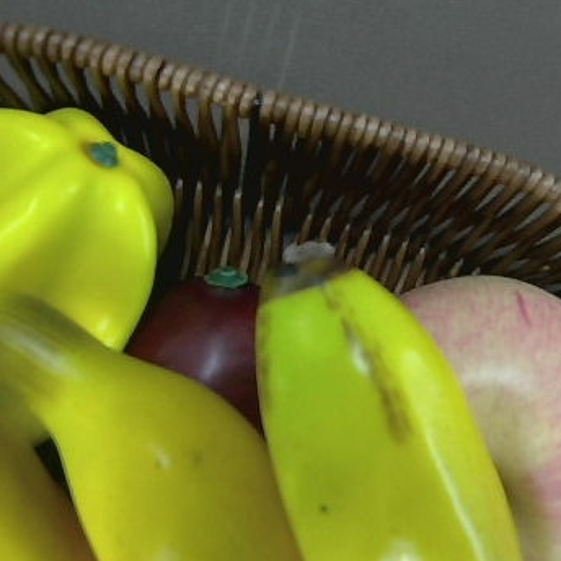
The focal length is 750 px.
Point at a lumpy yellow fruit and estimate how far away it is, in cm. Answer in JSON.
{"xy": [15, 209], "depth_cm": 15.4}
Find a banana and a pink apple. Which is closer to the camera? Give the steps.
Banana: pixel (390, 478), depth ~ 12.4 cm
Pink apple: pixel (538, 429), depth ~ 15.8 cm
Compare the depths: 12.4 < 15.8
Answer: banana
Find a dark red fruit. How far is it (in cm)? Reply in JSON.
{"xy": [204, 333], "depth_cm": 17.9}
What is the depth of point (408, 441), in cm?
12.5
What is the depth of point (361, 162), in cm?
18.5
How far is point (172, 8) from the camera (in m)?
0.209
